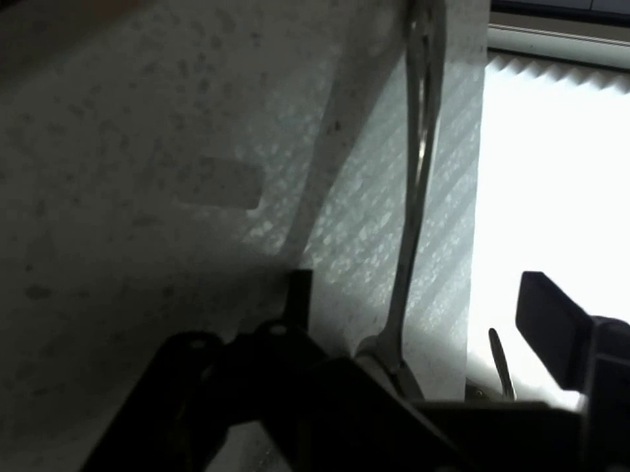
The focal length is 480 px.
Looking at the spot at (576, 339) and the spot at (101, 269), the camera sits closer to the spot at (101, 269).
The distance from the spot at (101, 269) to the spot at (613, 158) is 41.6 inches.
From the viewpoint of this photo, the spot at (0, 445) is 3.8 inches away.
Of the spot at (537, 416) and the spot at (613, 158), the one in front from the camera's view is the spot at (537, 416).
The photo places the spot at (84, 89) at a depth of 3.4 inches.
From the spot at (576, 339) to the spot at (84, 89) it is 5.1 inches.
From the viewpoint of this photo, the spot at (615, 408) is 3.3 inches away.
